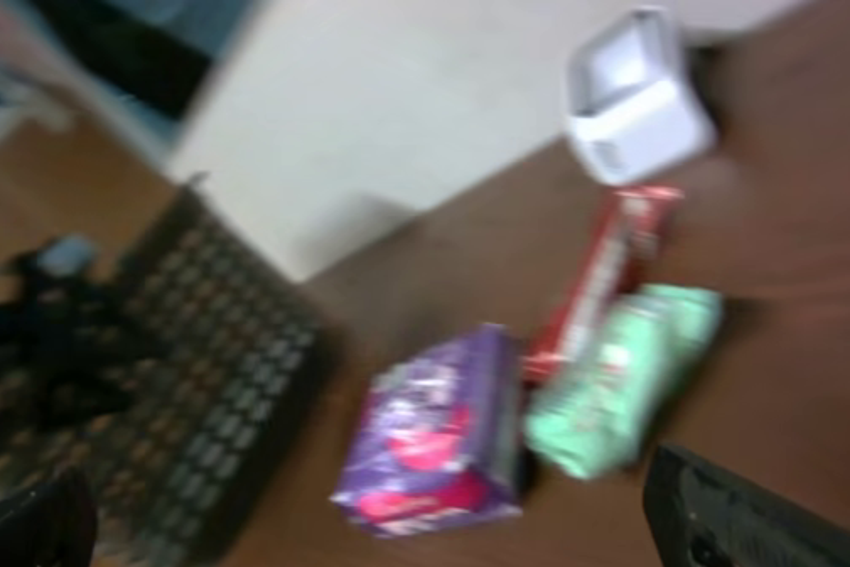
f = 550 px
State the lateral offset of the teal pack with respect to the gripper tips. 12.2 centimeters to the right.
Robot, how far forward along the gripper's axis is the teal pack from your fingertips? 16.3 centimeters.
